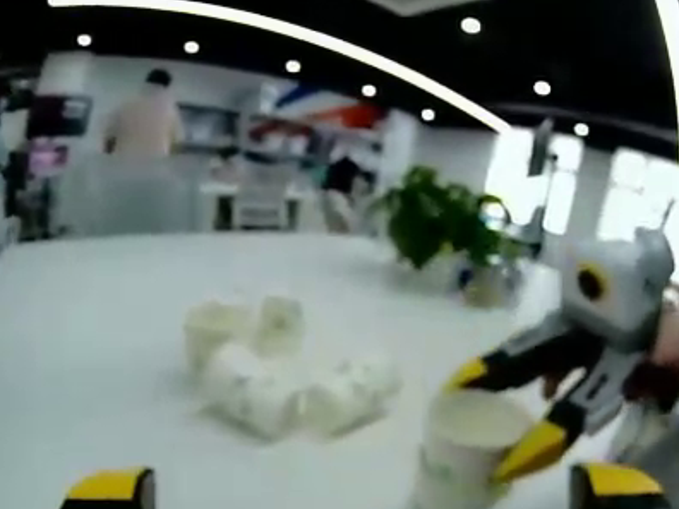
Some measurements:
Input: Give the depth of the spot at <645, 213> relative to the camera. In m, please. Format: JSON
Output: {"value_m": 3.8}
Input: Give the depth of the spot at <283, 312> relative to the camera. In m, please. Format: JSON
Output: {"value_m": 0.5}
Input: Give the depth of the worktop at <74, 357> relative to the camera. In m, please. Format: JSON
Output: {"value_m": 0.4}
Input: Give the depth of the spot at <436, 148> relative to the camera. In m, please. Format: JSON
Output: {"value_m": 6.5}
